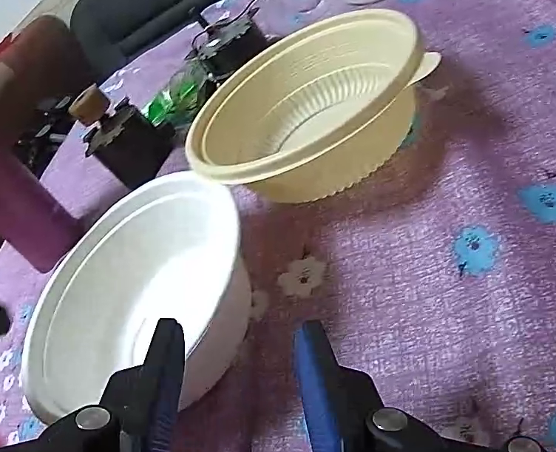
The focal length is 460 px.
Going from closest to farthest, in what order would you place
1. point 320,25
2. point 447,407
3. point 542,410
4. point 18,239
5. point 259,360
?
point 542,410, point 447,407, point 259,360, point 320,25, point 18,239

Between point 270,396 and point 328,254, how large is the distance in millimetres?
75

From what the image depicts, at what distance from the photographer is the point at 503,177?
0.617ft

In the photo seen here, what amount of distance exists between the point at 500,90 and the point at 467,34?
0.069 metres

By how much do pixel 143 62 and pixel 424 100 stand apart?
1.724ft

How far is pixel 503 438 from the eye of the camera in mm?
129

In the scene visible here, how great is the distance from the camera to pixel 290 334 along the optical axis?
211mm

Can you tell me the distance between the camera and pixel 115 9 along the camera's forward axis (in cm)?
144.1

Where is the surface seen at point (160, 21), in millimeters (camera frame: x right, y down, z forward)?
(-401, -713, 1431)

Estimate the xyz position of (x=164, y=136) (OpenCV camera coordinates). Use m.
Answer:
(-0.101, -0.080, 0.393)

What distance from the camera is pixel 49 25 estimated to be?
5.369ft

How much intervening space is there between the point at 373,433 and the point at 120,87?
0.660 metres

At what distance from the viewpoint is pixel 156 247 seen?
0.889 feet

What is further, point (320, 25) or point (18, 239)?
point (18, 239)

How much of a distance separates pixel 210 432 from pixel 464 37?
28.3 cm

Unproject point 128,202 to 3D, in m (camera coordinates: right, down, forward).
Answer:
(-0.092, -0.014, 0.268)

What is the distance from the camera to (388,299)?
19.3 cm

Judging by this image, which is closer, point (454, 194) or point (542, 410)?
point (542, 410)

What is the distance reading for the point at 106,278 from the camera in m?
0.272

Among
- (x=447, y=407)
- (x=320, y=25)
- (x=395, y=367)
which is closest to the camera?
(x=447, y=407)

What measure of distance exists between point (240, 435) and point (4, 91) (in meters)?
1.631

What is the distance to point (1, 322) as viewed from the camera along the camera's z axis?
0.625 ft

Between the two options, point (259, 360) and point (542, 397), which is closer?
point (542, 397)
